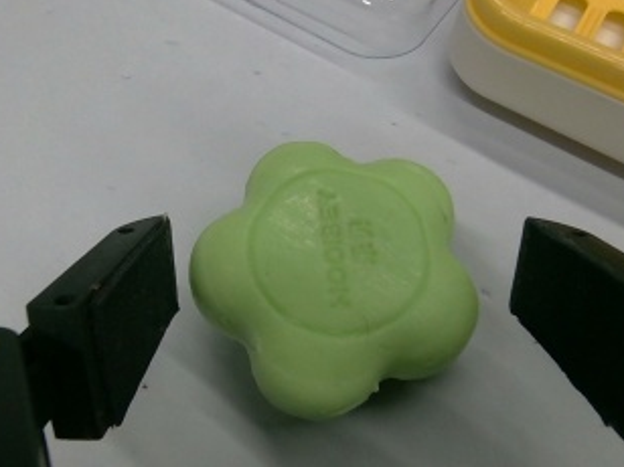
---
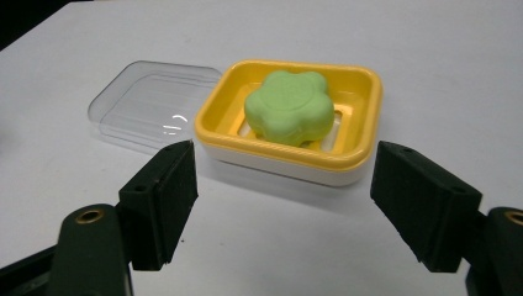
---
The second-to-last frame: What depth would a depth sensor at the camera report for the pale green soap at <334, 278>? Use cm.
9.1cm
